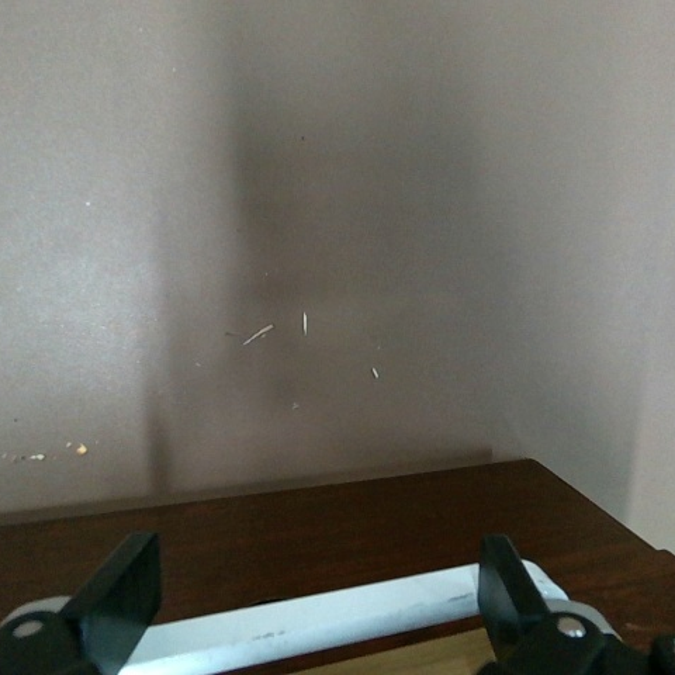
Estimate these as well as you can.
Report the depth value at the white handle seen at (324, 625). Approximately 157 mm.
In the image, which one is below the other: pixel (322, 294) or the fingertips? The fingertips.
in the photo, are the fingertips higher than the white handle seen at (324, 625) Yes.
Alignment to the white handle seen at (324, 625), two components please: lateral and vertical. 2 mm to the right, then 18 mm down.
